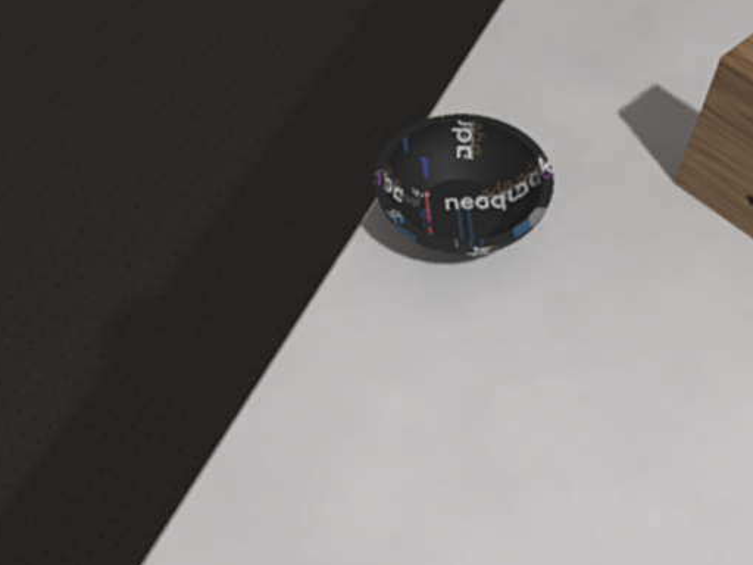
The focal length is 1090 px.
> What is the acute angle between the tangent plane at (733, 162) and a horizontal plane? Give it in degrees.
90 deg
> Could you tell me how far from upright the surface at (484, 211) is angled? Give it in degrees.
90 deg
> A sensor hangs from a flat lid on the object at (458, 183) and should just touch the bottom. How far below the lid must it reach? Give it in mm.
24 millimeters
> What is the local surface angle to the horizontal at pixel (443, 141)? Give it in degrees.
58 deg
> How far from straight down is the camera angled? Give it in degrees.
37 deg
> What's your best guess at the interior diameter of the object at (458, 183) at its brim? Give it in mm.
77 millimeters
